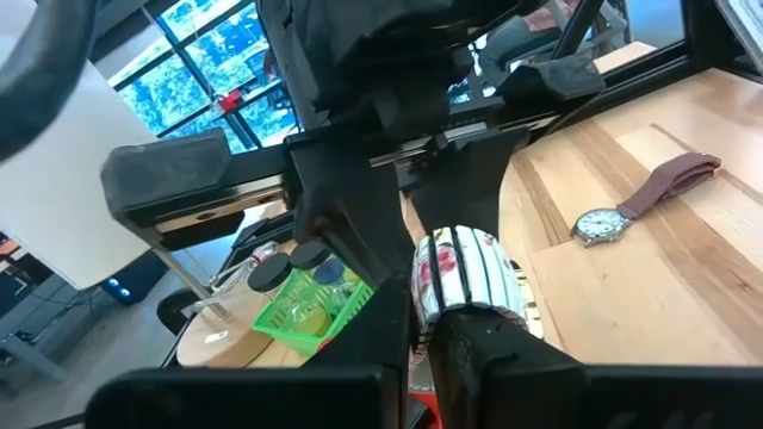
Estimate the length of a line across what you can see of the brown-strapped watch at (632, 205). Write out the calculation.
True span ≈ 12.3 cm
Edge pixels: (581, 238), (710, 156)
Span in the image = √((710 - 581)² + (238 - 156)²) = 153 px
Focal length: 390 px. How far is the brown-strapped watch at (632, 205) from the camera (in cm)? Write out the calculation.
Distance from the camera = focal length · true span / span in the image = 390 · 12.3 / 153 = 31.4 cm
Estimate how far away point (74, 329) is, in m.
3.430
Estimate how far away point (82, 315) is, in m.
3.469
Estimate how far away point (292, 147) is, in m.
0.120
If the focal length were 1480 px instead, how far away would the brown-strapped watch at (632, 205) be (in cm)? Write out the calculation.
Distance from the camera = focal length · true span / span in the image = 1480 · 12.3 / 153 = 119.0 cm
